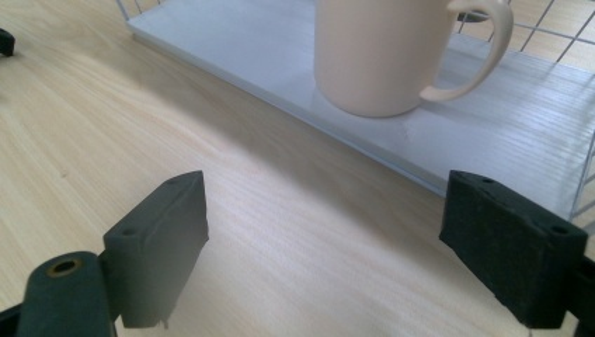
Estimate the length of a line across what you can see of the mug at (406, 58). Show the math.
Real size ≈ 10.3 cm
Edge pixels: (315, 58), (500, 58)
Size in pixels = 500 - 315 = 185 px
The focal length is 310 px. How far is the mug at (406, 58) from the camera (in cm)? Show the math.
Distance from the camera = focal length × real size / size in pixels = 310 × 10.3 / 185 = 17.3 cm
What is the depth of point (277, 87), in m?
0.231
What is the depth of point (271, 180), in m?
0.200
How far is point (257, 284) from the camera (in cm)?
16.1
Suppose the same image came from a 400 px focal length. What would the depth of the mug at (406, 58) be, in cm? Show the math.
Distance from the camera = focal length × real size / size in pixels = 400 × 10.3 / 185 = 22.3 cm
